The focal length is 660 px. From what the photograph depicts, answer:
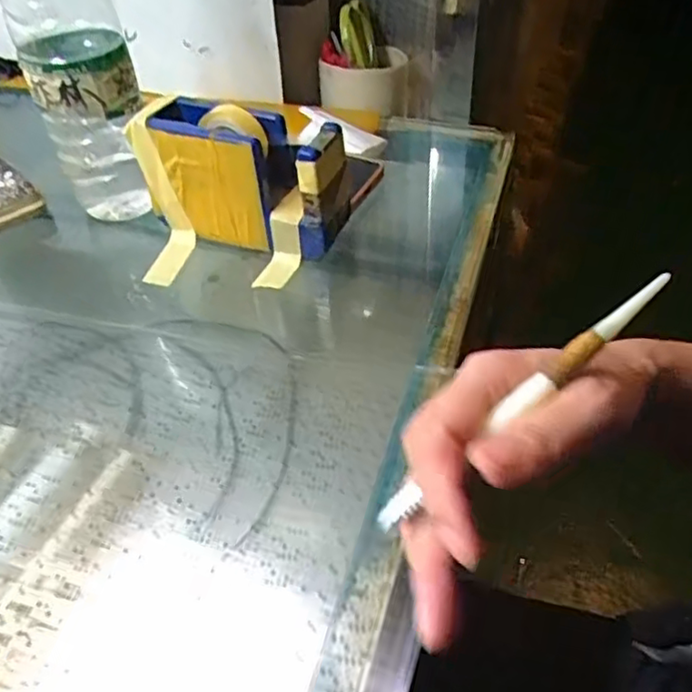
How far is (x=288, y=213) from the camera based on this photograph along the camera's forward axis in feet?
1.449

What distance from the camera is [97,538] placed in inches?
12.30

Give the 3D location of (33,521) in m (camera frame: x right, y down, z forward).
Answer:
(-0.146, 0.083, 0.323)

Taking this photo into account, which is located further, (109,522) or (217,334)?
(217,334)

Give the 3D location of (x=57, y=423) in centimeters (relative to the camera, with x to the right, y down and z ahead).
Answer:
(-15.2, 4.2, 36.6)

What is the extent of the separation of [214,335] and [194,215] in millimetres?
185

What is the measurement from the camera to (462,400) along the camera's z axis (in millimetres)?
226

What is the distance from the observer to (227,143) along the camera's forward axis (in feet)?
1.382

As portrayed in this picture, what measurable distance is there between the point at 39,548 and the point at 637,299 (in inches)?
11.06

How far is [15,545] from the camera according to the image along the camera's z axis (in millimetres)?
314

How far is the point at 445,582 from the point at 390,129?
483mm

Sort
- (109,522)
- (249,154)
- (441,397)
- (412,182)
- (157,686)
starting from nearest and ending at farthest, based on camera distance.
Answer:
(441,397) → (157,686) → (109,522) → (249,154) → (412,182)

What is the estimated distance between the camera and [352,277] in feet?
2.327

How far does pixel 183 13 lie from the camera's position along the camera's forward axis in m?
0.602

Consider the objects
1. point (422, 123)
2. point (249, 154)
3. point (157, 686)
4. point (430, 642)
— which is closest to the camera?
point (430, 642)

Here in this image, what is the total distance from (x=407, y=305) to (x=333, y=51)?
0.834 ft

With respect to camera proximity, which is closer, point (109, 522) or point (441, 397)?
point (441, 397)

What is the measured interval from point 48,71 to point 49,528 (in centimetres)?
28.4

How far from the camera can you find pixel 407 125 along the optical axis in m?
0.604

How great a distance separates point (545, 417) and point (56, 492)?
0.798 feet

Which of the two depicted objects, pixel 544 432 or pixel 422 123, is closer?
pixel 544 432

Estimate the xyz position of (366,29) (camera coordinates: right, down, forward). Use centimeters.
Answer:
(2.3, -30.7, 65.2)

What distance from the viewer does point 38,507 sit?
32.9cm
